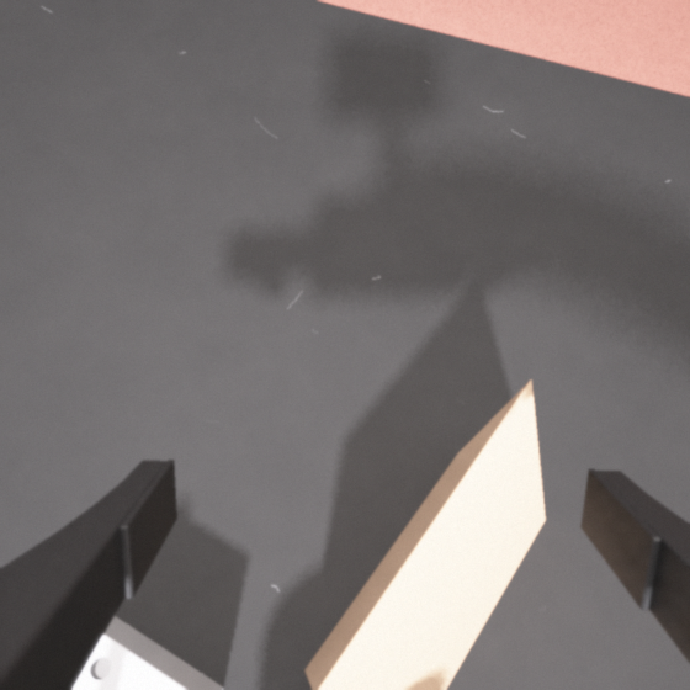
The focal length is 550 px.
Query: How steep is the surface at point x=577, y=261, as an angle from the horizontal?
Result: 0 degrees
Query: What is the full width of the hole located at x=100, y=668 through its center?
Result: 0.007 metres
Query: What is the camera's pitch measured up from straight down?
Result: 27 degrees
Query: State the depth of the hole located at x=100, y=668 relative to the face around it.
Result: 0.007 metres
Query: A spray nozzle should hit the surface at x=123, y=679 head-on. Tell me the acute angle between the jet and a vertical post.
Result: 0 degrees
